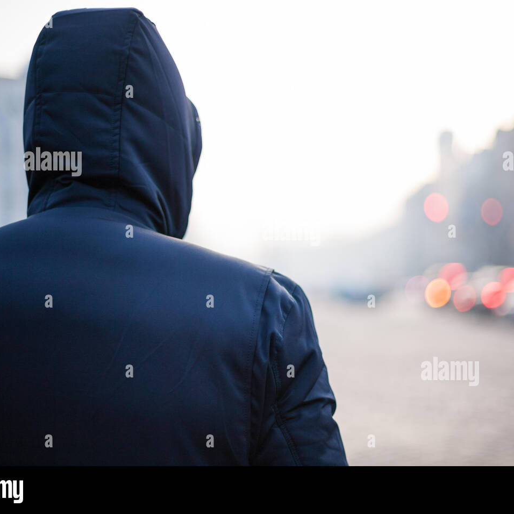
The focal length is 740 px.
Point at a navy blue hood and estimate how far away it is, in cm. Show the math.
Location: (112, 120)
Edge pixels: (70, 11), (162, 233)
Size in the image = √((162 − 70)² + (233 − 11)²) = 240 px
Physical size ≈ 36.0 cm
Depth = focal length × physical size ÷ size in the image = 740 × 36.0 ÷ 240 = 111.0 cm
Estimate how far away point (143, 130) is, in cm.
112.7
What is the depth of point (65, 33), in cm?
111.1
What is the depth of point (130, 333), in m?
1.004
